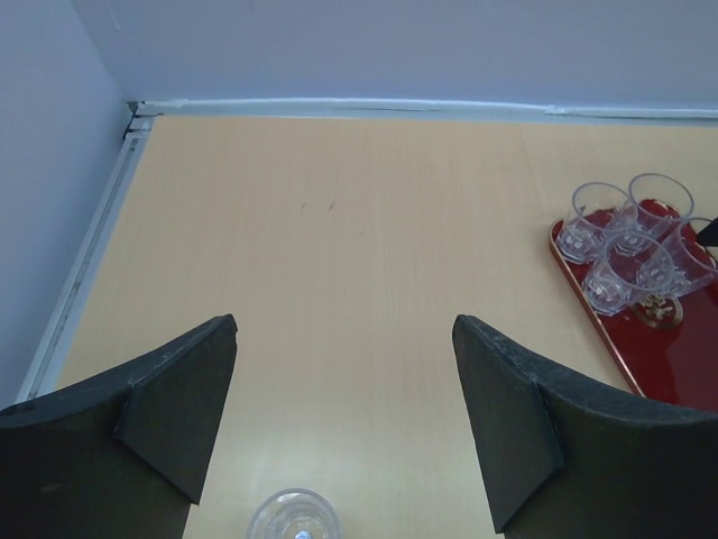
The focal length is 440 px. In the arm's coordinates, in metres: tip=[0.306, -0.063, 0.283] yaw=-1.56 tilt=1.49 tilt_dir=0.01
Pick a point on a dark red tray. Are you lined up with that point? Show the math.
Dark red tray: at (662, 341)
Spot straight below the gripper: (351, 473)
Offset right in the picture ≈ 0.309 m
Offset up in the picture ≈ 0.119 m
Picture right, in the arm's axes = (cos(yaw), sin(yaw)) = (cos(-1.56), sin(-1.56)) = (0.011, -1.000)
Picture up, in the arm's axes = (-sin(yaw), cos(yaw)) = (1.000, 0.011)
Move = offset right × picture right + offset up × picture up = 0.309 × (0.011, -1.000) + 0.119 × (1.000, 0.011) = (0.122, -0.308) m
New position = tip + move = (0.306, -0.063) + (0.122, -0.308) = (0.428, -0.371) m
Distance to move = √(0.122² + (-0.308)²) = 0.331 m
Lined up (within 0.02 m)? 0.331 ≥ 0.02, so no
